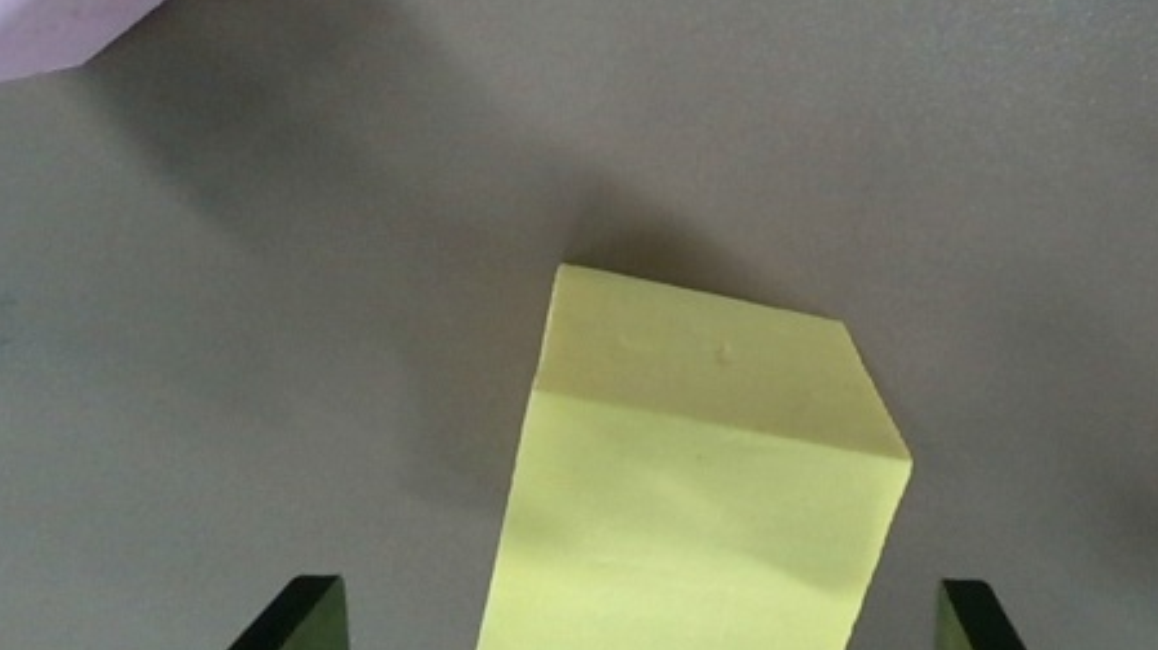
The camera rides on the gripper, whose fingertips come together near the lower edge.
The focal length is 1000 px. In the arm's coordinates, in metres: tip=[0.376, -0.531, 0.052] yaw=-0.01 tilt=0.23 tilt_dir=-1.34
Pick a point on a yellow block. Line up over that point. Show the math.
Yellow block: pixel (692, 509)
Where the gripper would land: (641, 636)
Gap right in the picture ≈ 0.009 m
Gap up in the picture ≈ 0.026 m
Picture right, in the arm's axes = (cos(yaw), sin(yaw)) = (cos(-0.01), sin(-0.01)) = (1.000, -0.010)
Picture up, in the arm's axes = (-sin(yaw), cos(yaw)) = (0.010, 1.000)
Move = gap right * picture right + gap up * picture up = 0.009 * (1.000, -0.010) + 0.026 * (0.010, 1.000) = (0.009, 0.026) m
Target = tip + move = (0.376, -0.531) + (0.009, 0.026) = (0.385, -0.505) m
Length of the move = sqrt(0.009^2 + 0.026^2) = 0.028 m
Lined up before moving (within 0.02 m)? 0.028 >= 0.02, so no
